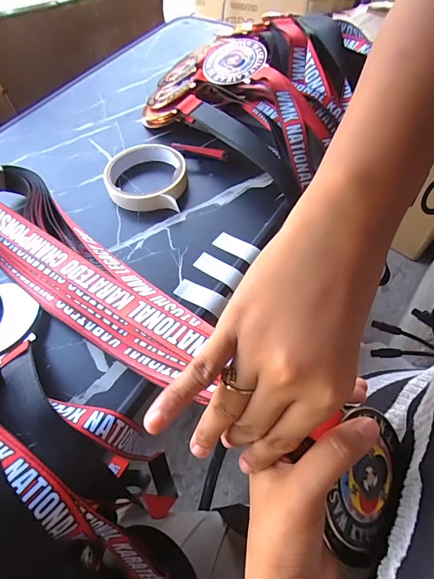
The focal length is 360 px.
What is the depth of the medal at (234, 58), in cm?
44.2
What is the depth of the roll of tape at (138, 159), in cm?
39.9
